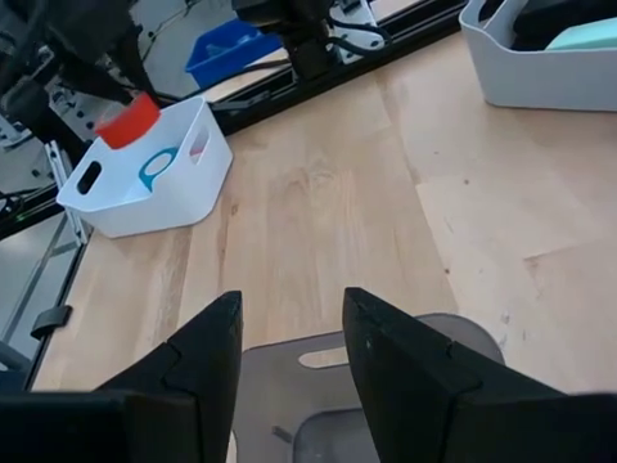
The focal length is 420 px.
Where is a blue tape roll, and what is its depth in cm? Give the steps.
Pixel: (160, 154)
Opposite edges: (144, 182), (169, 148)
Apparent span = sqrt((169 - 144)^2 + (182 - 148)^2) = 42 px
Physical span ≈ 5.6 cm
Depth = focal length * physical span / apparent span = 420 * 5.6 / 42 = 56.0 cm
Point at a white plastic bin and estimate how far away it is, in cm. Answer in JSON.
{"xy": [170, 197], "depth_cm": 44.6}
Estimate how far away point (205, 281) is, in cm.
41.0
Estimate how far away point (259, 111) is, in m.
0.542
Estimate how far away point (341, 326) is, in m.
0.305
